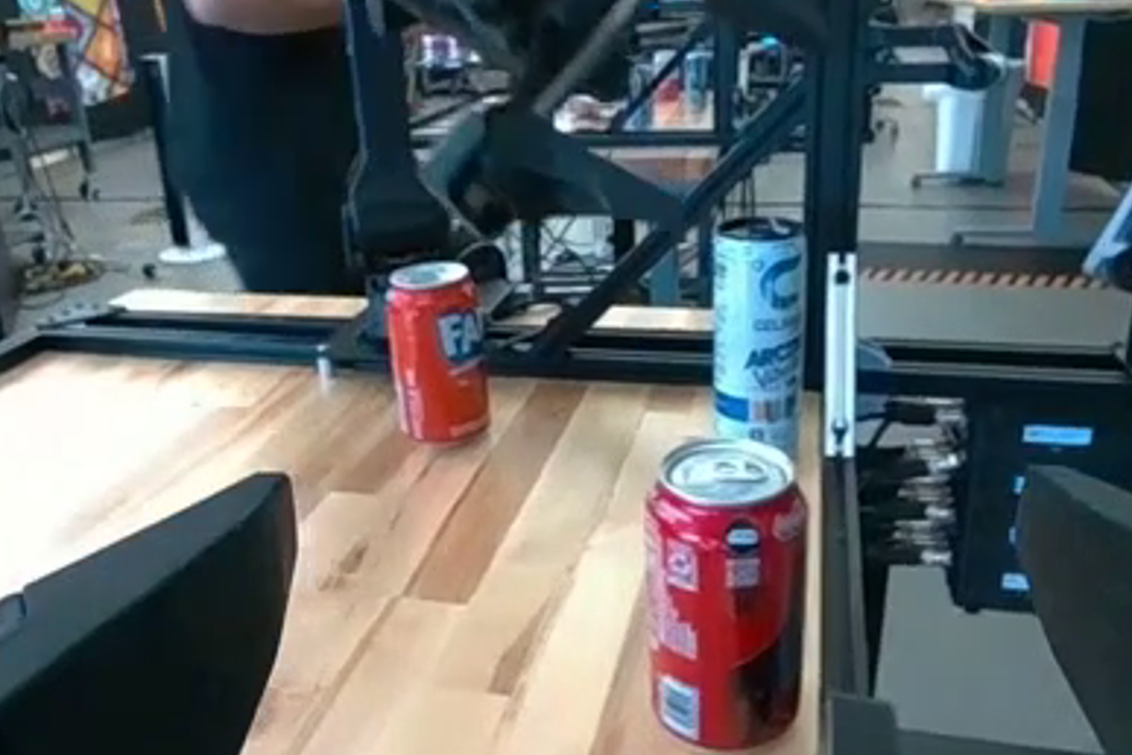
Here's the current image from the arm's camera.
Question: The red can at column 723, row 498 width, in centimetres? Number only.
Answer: 6.1

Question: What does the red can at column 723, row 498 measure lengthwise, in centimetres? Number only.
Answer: 13.1

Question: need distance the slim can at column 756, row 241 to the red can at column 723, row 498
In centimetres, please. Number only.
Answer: 26.0

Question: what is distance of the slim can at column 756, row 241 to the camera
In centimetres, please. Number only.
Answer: 58.5

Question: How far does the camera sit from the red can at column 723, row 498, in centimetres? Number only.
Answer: 36.5

